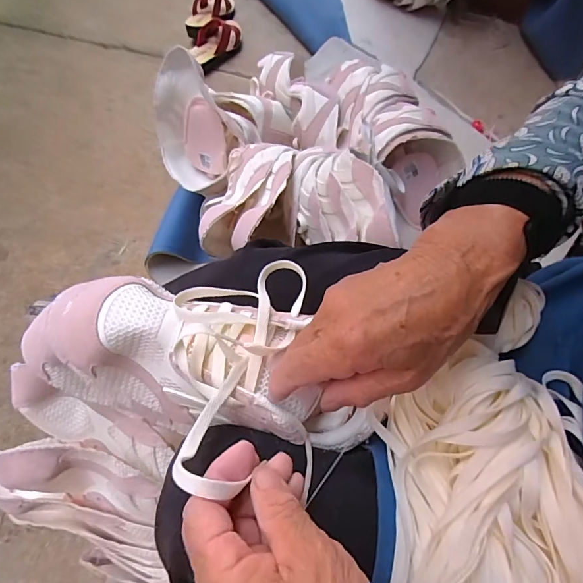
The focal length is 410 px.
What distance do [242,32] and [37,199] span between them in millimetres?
794

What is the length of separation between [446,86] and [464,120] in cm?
15.5

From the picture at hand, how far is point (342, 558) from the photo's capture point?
171 millimetres

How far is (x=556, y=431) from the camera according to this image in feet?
0.847

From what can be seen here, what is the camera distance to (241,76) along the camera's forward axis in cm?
114.1

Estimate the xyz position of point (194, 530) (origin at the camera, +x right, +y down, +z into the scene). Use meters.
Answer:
(-0.044, 0.108, 0.182)

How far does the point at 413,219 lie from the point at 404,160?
0.095 metres

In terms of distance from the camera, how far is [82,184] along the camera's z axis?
889 millimetres

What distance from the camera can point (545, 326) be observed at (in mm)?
326

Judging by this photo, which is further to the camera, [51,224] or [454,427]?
[51,224]

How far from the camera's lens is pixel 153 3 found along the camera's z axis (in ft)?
4.116

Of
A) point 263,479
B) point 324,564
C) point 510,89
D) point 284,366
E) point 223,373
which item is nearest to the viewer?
point 324,564

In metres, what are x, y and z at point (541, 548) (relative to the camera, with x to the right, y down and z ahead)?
(0.143, 0.148, 0.237)

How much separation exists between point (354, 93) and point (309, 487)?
0.647 meters

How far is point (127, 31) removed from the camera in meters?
1.215

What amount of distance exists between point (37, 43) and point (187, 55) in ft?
2.864

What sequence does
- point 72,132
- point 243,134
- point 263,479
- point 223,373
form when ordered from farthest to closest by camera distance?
point 72,132, point 243,134, point 223,373, point 263,479

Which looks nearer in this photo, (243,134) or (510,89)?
(243,134)

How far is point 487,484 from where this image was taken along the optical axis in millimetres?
240

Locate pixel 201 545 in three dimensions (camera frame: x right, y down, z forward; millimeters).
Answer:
(-39, 111, 176)

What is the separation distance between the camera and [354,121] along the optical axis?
0.666 m

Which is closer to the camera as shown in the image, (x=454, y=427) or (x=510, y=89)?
(x=454, y=427)

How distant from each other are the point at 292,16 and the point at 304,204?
1.260 metres
